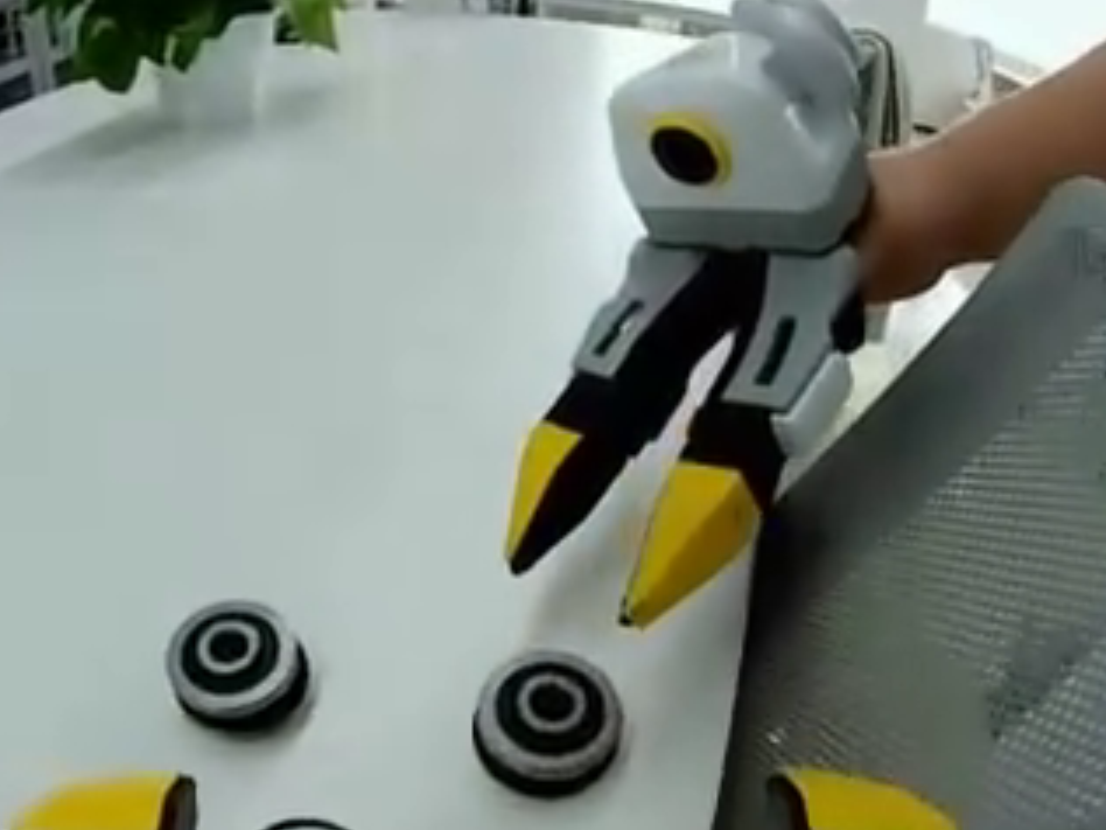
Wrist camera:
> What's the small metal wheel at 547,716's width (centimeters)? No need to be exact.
about 4 cm
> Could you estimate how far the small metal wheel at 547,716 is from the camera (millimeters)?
about 203 mm
